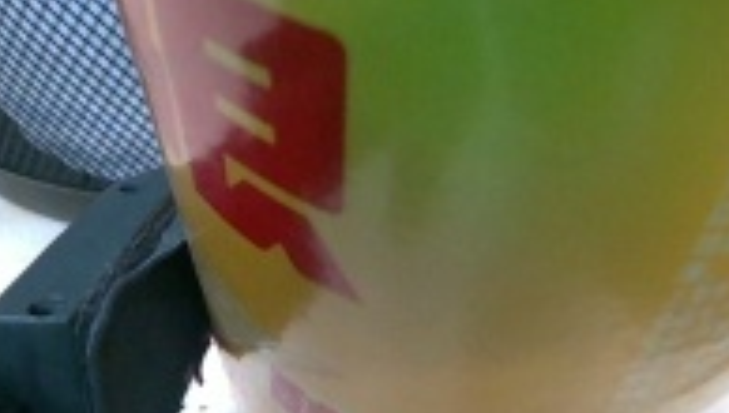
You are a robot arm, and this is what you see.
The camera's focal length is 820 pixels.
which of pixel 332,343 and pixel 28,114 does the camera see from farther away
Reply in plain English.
Pixel 28,114 lies farther out.
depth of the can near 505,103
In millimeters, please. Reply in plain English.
Roughly 42 mm.
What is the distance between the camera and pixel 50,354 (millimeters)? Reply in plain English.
70 mm.
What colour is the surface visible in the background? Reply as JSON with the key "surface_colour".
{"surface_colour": "white"}
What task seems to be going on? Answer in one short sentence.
The robot seems to be handling or reaching for a shiny, colourful printed item, but the exact task is unclear.
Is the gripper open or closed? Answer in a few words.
Can't tell from this view.
